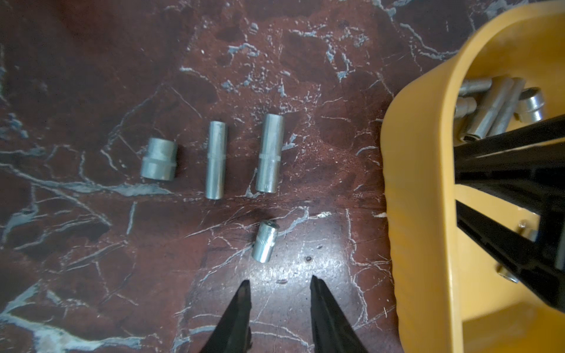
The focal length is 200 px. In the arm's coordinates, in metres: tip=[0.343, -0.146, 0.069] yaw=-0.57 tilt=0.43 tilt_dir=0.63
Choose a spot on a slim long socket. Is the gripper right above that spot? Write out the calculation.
Slim long socket: at (218, 130)
Where the gripper would land: (272, 251)
Gap right in the image ~ -0.033 m
Gap up in the image ~ 0.076 m
Image right, in the arm's axes = (cos(yaw), sin(yaw)) = (cos(-0.57), sin(-0.57)) = (0.842, -0.540)
Image up, in the arm's axes = (-sin(yaw), cos(yaw)) = (0.540, 0.842)
Move = gap right * image right + gap up * image up = -0.033 * (0.842, -0.540) + 0.076 * (0.540, 0.842) = (0.013, 0.082) m
Goal = tip + move = (0.343, -0.146) + (0.013, 0.082) = (0.356, -0.064) m
Length of the move = sqrt(0.013**2 + 0.082**2) = 0.083 m
Lined up (within 0.02 m)? 0.083 >= 0.02, so no
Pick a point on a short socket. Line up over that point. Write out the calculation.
Short socket: at (159, 159)
Where the gripper would land: (272, 251)
Gap right in the image ~ -0.067 m
Gap up in the image ~ 0.058 m
Image right, in the arm's axes = (cos(yaw), sin(yaw)) = (cos(-0.57), sin(-0.57)) = (0.842, -0.540)
Image up, in the arm's axes = (-sin(yaw), cos(yaw)) = (0.540, 0.842)
Move = gap right * image right + gap up * image up = -0.067 * (0.842, -0.540) + 0.058 * (0.540, 0.842) = (-0.025, 0.085) m
Goal = tip + move = (0.343, -0.146) + (-0.025, 0.085) = (0.318, -0.061) m
Length of the move = sqrt((-0.025)**2 + 0.085**2) = 0.089 m
Already lined up (within 0.02 m)? 0.089 >= 0.02, so no
